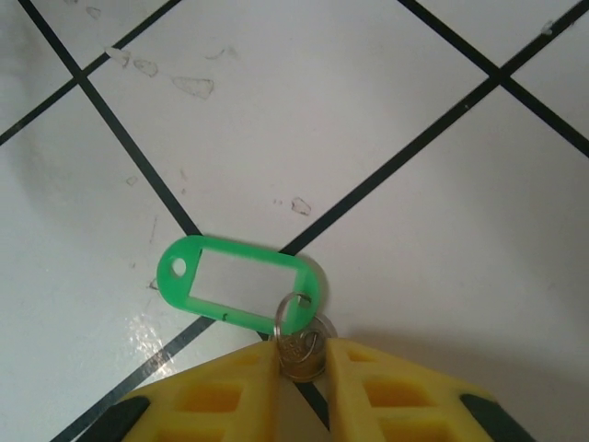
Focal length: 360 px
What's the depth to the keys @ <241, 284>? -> 4.1 inches
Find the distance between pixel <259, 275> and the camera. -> 4.1 inches
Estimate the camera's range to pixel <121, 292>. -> 4.3 inches
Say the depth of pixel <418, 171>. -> 4.1 inches
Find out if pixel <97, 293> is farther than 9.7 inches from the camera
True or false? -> False
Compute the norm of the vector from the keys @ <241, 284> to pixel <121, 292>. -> 1.5 inches
